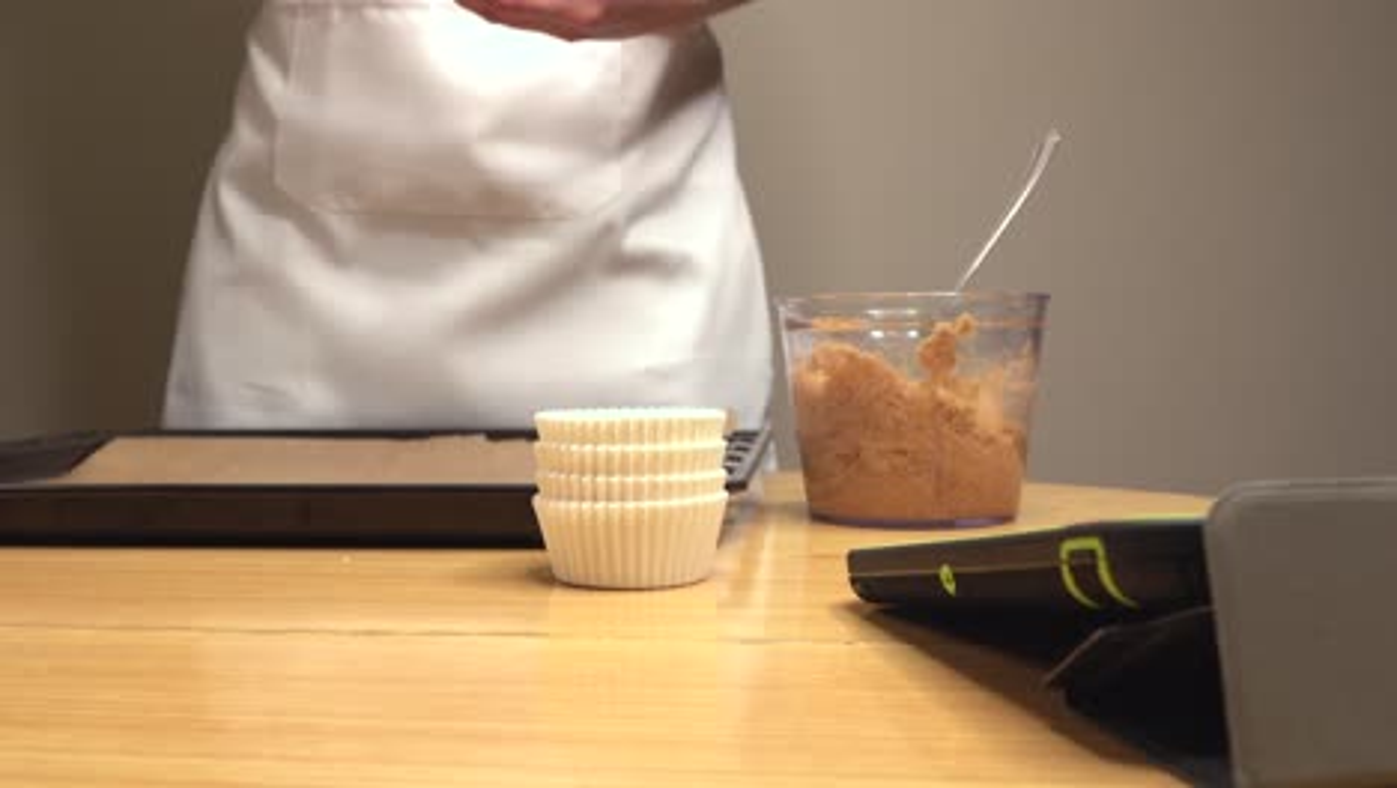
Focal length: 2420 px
Input: How much is the width of the stack of cupcake liner near 631,493? Use cm. Leave out the unit.
Output: 6.8
Input: Ignore everything else; how wide is the clear plastic container near 914,404? Use cm. Leave out the unit.
Output: 10.9
Input: Report the depth value at the white paper cupcake liner near 631,541. Use cm. Leave out the unit.
Output: 93.2
Input: Tell which is farther away: the stack of cupcake liner near 631,493 or the clear plastic container near 914,404.
Output: clear plastic container
Input: How long would the white paper cupcake liner near 631,541 be if I held it up to a ruler? Use cm. Leave out the unit.
Output: 6.7
